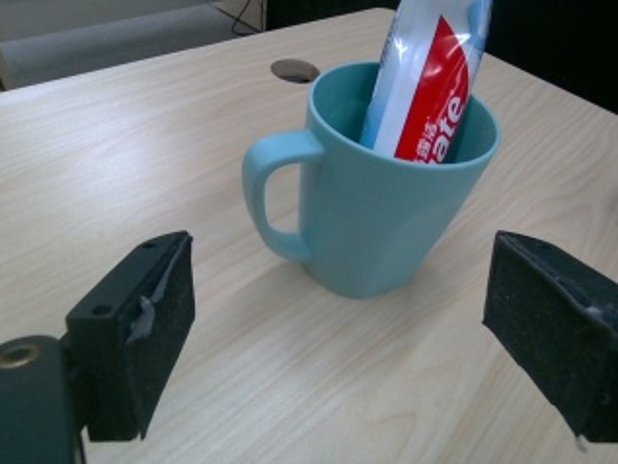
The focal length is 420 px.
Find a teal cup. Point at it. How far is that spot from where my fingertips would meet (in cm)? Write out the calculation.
Where the fingertips would meet: pixel (334, 258), depth ≈ 11.4 cm
Teal cup: pixel (379, 203), depth ≈ 17.6 cm
Ahead = object depth - fingertip depth = 17.6 - 11.4 = 6.2 cm
Right of the fingertips ≈ 2.4 cm
Down from the fingertips ≈ -1.9 cm
Straight-line distance = √(ahead² + right² + down²) = √(6.2² + 2.4² + (-1.9)²) = 6.9 cm
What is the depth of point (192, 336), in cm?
20.7
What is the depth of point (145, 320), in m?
0.072
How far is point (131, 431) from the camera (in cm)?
6.9
